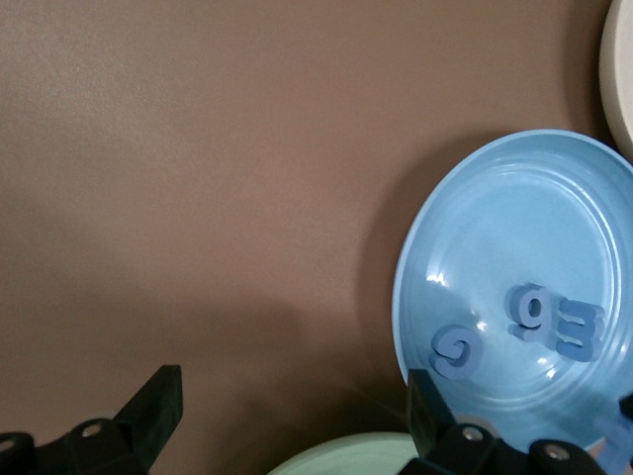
Is the spot at pixel [448, 253] less than 4 inches from the camera?
A. Yes
B. No
B.
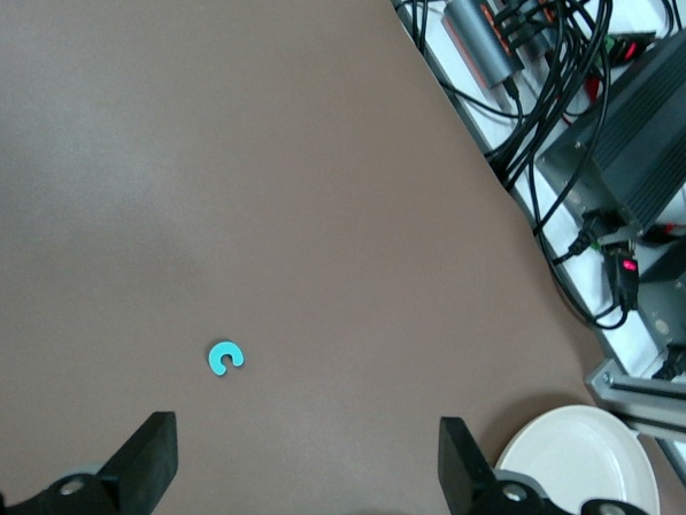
Is the spot at pixel [140, 228] less than 8 inches from the camera?
A. No
B. Yes
A.
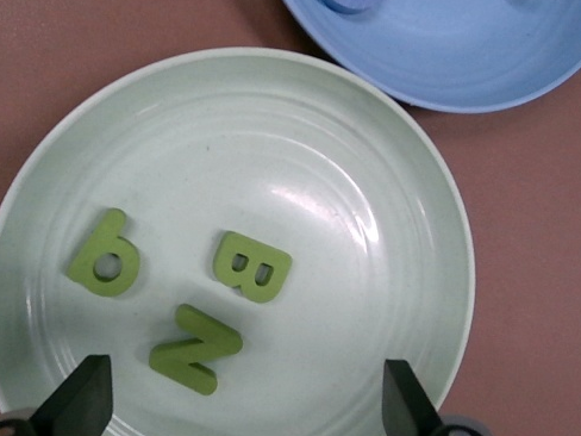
Is the spot at pixel [529, 217] less than 7 inches from the camera?
A. Yes
B. No
B.
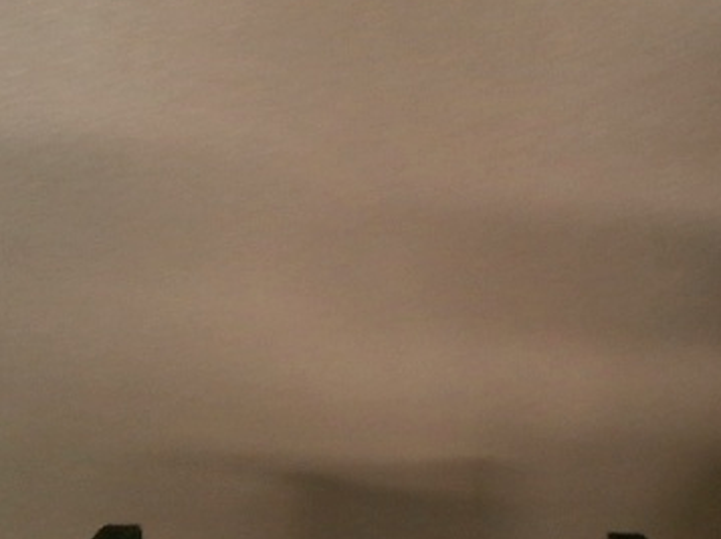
Is the spot at pixel [641, 368] less than 4 inches from the camera?
A. Yes
B. No
B.
